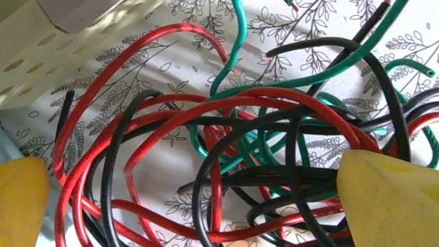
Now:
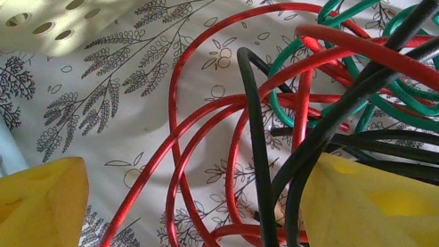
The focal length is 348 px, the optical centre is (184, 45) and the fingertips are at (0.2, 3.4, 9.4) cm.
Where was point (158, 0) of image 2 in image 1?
[117, 47]
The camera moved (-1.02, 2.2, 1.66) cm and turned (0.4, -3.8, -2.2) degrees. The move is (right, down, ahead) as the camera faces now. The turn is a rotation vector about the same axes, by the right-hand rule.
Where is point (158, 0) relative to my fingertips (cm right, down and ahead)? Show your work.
In image 1: (117, 47)
Lens distortion: small
With the camera's turn undone = (117, 47) rotated by (-0.4, 3.8, 2.2) degrees = (141, 47)
Shift in y = 47 - 0 = 47 px
Pixels from centre = 47 - 45 = 2 px
Depth = (focal length × move down - pixels from centre × move ahead) / shift = (348 × 2.2 - 2 × 1.66) / 47 = (765.6 - 3.32) / 47 = 762.28 / 47 = 16.2 cm
Right of the camera = (x - centre x) × depth / focal length = (158 - 184) × 16.2 / 348 = -1.2 cm
Down from the camera = (y - centre y) × depth / focal length = (0 - 45) × 16.2 / 348 = -2.1 cm
Offset = (right, down, depth) - fingertips = (-1.2, -2.1, 16.2) - (0.2, 3.4, 9.4) = (-1.4, -5.5, 6.8) cm
Is that point where the fingertips would close? no
